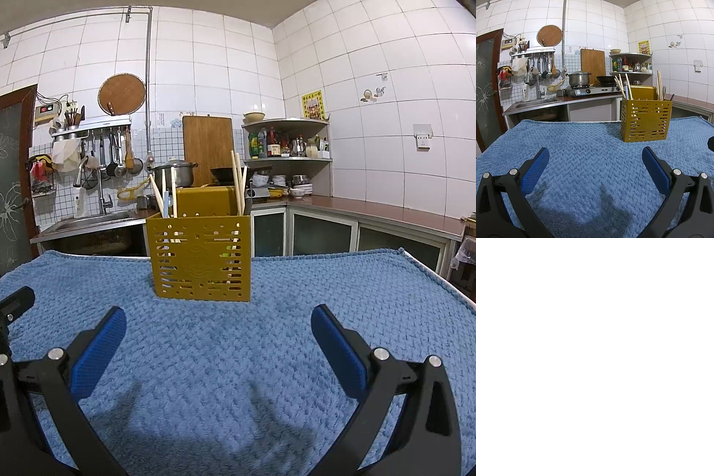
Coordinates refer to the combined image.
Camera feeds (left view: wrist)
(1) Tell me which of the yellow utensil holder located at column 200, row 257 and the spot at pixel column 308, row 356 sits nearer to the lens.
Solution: spot at pixel column 308, row 356
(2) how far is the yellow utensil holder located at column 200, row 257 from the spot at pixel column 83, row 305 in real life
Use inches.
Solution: 8.5
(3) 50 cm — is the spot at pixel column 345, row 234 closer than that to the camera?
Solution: No.
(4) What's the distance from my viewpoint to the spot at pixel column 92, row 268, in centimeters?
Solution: 44.0
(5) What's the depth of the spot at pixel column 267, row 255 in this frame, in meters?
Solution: 1.490
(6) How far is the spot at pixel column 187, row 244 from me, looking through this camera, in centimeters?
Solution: 31.2
